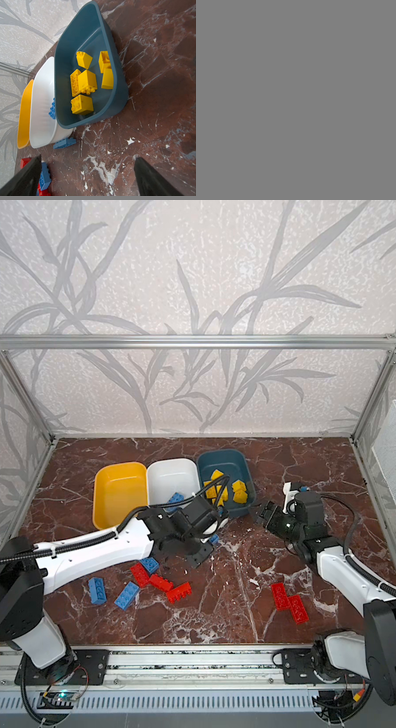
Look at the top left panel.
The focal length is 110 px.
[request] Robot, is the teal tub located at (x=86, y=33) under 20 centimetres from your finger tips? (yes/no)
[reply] no
